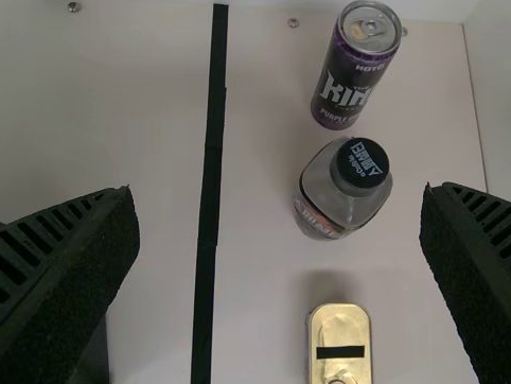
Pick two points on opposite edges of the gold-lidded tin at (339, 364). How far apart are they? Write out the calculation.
Actual size ≈ 5.6 cm
Edge pixels: (307, 364), (371, 364)
Apparent size = 371 − 307 = 64 px
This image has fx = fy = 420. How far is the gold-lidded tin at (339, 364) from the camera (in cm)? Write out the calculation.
Depth = focal length × actual size ÷ apparent size = 420 × 5.6 ÷ 64 = 36.8 cm
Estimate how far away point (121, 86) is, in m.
0.46
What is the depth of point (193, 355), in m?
0.39
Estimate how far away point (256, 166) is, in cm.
45.0
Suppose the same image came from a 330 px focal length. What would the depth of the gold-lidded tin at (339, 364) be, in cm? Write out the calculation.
Depth = focal length × actual size ÷ apparent size = 330 × 5.6 ÷ 64 = 28.9 cm
